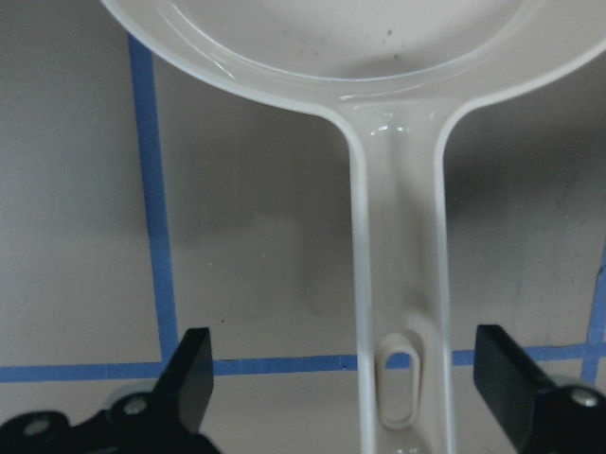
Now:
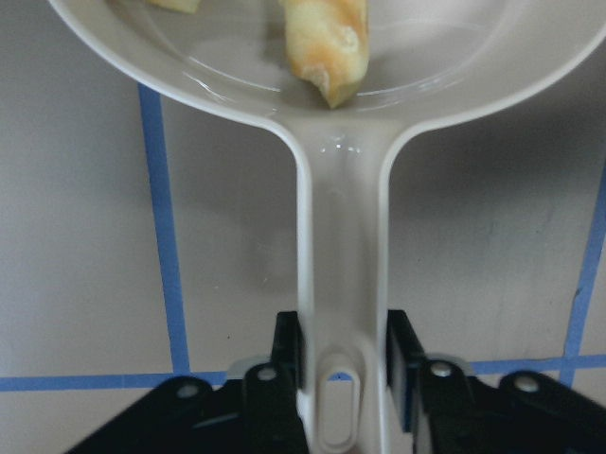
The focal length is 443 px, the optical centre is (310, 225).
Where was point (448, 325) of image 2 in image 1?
[462, 308]
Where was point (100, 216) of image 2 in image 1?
[84, 182]
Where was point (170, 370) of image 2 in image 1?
[159, 358]
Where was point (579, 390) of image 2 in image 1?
[602, 382]
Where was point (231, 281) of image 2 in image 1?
[226, 257]
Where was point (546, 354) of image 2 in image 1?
[568, 340]
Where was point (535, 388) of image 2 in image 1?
on the gripper
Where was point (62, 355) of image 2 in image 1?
[40, 341]
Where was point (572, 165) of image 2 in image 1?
[592, 129]
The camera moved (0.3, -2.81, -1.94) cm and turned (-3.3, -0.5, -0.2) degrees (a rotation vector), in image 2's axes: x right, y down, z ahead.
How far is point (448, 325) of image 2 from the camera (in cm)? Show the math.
Match in image 1: (462, 308)
Lens distortion: small
With the camera's turn undone = (462, 308) rotated by (3.3, 0.5, 0.2) degrees = (465, 283)
Disparity in y = 283 - 325 = -42 px
Pixels from centre = 283 - 225 = 58 px
Depth = (focal length × move down - pixels from centre × move ahead) / disparity = (443 × (-2.81) - 58 × (-1.94)) / (-42) = (-1244.83 - (-112.52)) / (-42) = -1132.31 / (-42) = 27.0 cm
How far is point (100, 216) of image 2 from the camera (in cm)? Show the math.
Match in image 1: (84, 182)
Lens distortion: small
With the camera's turn undone = (84, 182) rotated by (3.3, 0.5, 0.2) degrees = (87, 156)
Disparity in y = 156 - 216 = -60 px
Pixels from centre = 156 - 225 = -69 px
Depth = (focal length × move down - pixels from centre × move ahead) / disparity = (443 × (-2.81) - (-69) × (-1.94)) / (-60) = (-1244.83 - 133.86) / (-60) = -1378.69 / (-60) = 23.0 cm
